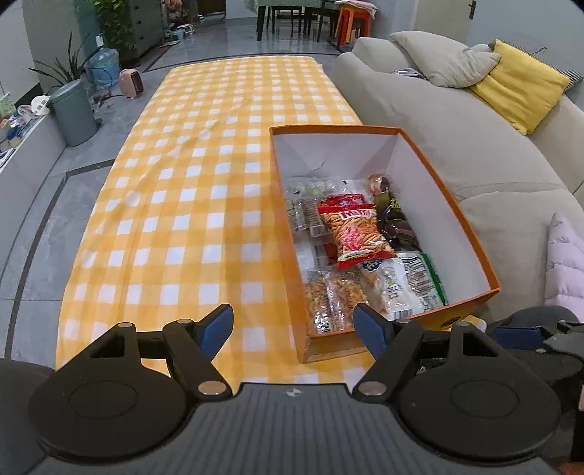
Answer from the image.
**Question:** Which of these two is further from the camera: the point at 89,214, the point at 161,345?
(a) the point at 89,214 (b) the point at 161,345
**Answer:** (a) the point at 89,214

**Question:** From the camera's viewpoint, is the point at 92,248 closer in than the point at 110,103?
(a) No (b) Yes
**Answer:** (b) Yes

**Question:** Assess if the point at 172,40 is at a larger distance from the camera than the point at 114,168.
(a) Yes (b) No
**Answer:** (a) Yes

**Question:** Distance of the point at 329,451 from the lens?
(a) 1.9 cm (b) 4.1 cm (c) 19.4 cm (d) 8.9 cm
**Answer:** (b) 4.1 cm

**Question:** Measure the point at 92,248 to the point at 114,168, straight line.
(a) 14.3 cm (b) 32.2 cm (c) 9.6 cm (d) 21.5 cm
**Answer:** (d) 21.5 cm

